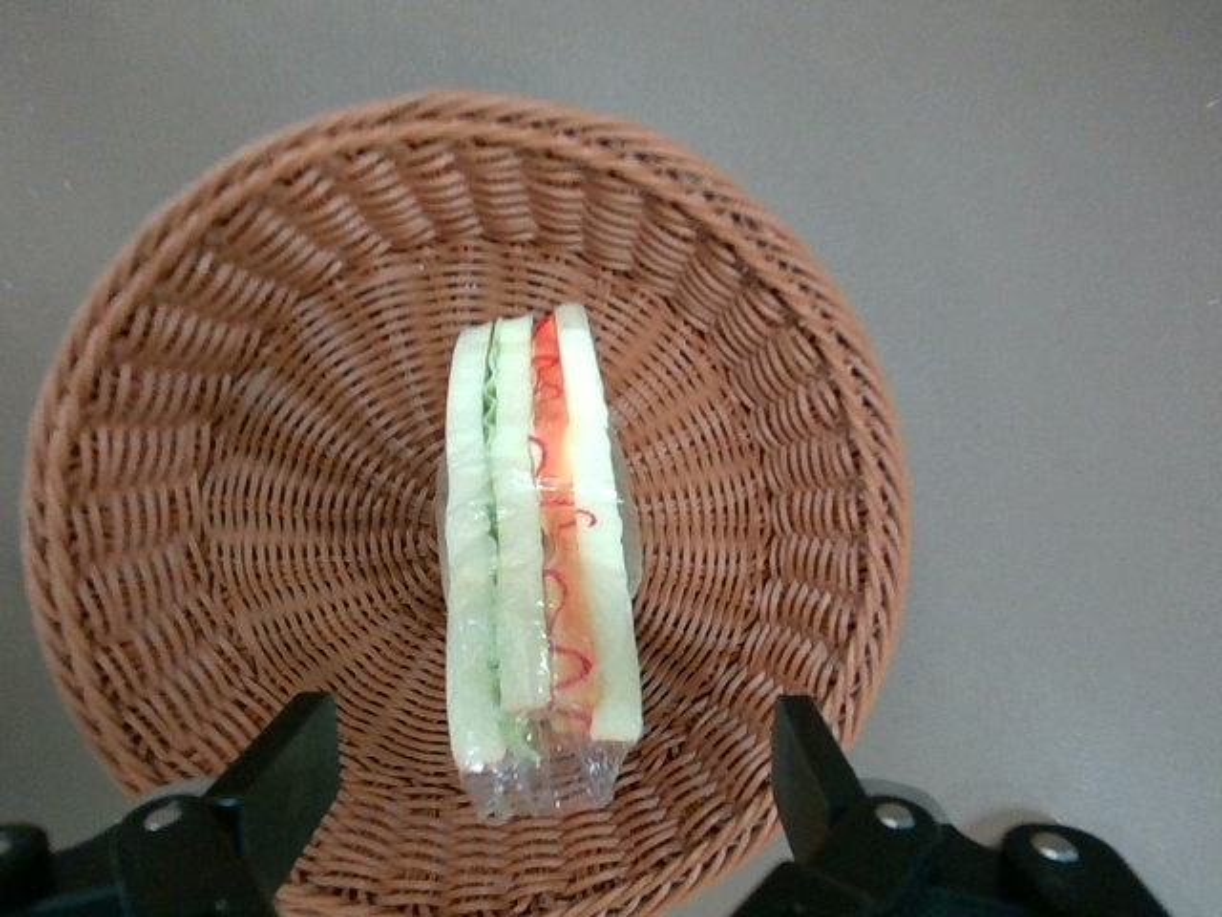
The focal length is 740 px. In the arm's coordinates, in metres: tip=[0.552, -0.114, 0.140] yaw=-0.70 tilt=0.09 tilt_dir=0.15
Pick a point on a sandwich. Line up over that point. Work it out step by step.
Sandwich: pixel (535, 554)
Where the gripper would land: (561, 676)
Error right in the image: about -0.006 m
Error up in the image: about 0.027 m
Image right, in the arm's axes = (cos(yaw), sin(yaw)) = (cos(-0.70), sin(-0.70)) = (0.765, -0.644)
Image up, in the arm's axes = (-sin(yaw), cos(yaw)) = (0.644, 0.765)
Move = error right * image right + error up * image up = -0.006 * (0.765, -0.644) + 0.027 * (0.644, 0.765) = (0.013, 0.025) m
Target = tip + move = (0.552, -0.114) + (0.013, 0.025) = (0.565, -0.089) m
Length of the move = sqrt(0.013^2 + 0.025^2) = 0.028 m
Lined up to begin with (within 0.02 m)? 0.028 >= 0.02, so no
